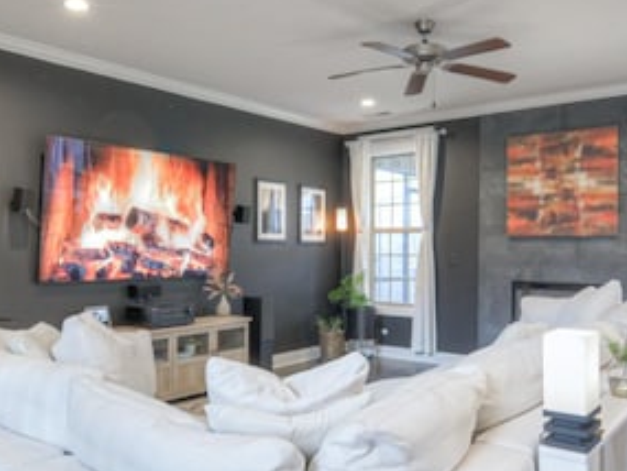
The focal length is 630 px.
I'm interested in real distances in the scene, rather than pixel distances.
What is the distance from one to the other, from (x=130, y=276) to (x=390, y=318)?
3251 millimetres

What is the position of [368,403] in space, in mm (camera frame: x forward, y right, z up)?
(1855, 159, -498)

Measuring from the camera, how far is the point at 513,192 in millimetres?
6418

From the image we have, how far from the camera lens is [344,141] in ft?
25.2

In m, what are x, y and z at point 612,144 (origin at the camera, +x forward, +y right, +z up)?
(5.88, 2.74, 0.84)

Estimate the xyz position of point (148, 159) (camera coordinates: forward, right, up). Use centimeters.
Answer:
(529, -141, 64)

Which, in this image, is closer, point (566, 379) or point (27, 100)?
point (566, 379)

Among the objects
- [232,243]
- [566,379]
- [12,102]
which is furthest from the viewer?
[232,243]

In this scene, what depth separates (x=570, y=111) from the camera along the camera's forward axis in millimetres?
6112

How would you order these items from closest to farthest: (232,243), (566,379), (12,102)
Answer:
(566,379) → (12,102) → (232,243)

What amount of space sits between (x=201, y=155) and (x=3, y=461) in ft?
14.0

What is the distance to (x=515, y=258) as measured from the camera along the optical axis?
21.0ft

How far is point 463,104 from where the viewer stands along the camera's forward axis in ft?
21.5

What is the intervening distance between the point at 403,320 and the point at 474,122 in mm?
2316

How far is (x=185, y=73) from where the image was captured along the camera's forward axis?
5321 millimetres

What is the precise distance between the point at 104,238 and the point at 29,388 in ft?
9.76

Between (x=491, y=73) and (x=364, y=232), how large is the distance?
3.52m

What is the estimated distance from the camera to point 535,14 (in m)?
3.99

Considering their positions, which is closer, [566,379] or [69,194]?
[566,379]

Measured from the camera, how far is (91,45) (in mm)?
4567

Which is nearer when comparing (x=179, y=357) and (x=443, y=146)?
(x=179, y=357)

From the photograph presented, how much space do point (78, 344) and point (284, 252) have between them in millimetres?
4565

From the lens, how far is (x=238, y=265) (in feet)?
20.6
